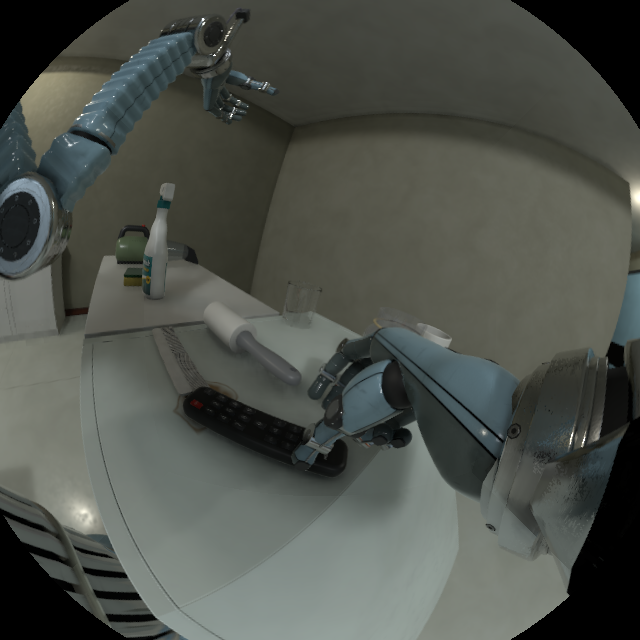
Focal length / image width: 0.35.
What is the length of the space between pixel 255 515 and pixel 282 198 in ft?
9.811

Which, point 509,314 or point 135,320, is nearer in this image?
point 135,320

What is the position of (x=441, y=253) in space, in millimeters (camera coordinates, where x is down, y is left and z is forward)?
(-525, -959, 1540)

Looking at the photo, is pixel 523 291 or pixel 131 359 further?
pixel 523 291

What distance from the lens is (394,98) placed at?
1.267 m

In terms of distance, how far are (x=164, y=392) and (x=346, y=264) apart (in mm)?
2031

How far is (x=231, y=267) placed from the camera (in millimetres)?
2677

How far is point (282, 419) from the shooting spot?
0.702 ft

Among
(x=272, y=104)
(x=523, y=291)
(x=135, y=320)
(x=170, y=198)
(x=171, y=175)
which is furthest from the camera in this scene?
(x=272, y=104)

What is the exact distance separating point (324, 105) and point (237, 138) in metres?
1.062

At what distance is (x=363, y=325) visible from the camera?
2.044m

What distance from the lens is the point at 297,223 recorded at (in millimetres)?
2426

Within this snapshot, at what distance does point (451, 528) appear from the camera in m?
0.337

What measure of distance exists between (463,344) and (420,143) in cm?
180.7

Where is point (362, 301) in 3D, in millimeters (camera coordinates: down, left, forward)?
(-170, -390, 2028)

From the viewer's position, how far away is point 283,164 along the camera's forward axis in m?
2.492

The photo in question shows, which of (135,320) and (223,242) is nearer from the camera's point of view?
(135,320)

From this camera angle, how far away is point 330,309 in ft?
7.407

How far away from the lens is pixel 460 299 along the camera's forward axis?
1.488 meters

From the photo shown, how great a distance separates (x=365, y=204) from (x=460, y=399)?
217.9 centimetres

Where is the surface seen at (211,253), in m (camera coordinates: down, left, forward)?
(-0.791, 1.291, 2.378)

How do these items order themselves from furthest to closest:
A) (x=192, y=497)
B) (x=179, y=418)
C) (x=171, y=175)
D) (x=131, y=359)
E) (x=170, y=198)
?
(x=171, y=175), (x=170, y=198), (x=131, y=359), (x=179, y=418), (x=192, y=497)

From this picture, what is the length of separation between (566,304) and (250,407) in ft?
6.631
